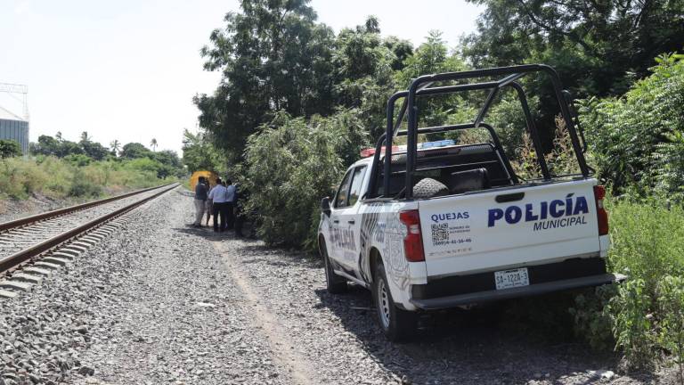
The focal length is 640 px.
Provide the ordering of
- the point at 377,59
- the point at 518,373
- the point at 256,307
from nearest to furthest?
the point at 518,373 < the point at 256,307 < the point at 377,59

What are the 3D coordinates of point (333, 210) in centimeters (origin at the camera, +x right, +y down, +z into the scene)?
(-12, 25, 888)

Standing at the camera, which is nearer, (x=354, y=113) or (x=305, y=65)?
(x=354, y=113)

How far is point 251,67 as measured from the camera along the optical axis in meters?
27.2

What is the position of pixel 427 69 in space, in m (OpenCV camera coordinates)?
(2.87, -4.11, 21.41)

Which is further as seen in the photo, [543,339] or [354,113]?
[354,113]

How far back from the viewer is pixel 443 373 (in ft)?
18.2

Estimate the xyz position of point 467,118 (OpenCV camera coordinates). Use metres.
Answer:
(3.36, -1.97, 17.23)

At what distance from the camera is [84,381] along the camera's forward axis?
5.48m

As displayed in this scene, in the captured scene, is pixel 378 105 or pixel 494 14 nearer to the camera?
pixel 378 105

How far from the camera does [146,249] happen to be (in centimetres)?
1520

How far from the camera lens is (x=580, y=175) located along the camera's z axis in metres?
6.71

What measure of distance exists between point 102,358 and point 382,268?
9.36ft

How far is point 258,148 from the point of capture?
17.5 metres

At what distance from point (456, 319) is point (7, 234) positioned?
41.0ft

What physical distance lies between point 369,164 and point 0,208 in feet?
75.6

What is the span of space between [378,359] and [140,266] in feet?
25.1

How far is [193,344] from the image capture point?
22.1 ft

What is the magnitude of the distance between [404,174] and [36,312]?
4622mm

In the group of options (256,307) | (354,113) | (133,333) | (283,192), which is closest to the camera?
(133,333)

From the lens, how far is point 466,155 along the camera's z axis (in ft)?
26.2

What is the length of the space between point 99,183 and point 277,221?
51630 mm

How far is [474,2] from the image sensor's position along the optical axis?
2702cm
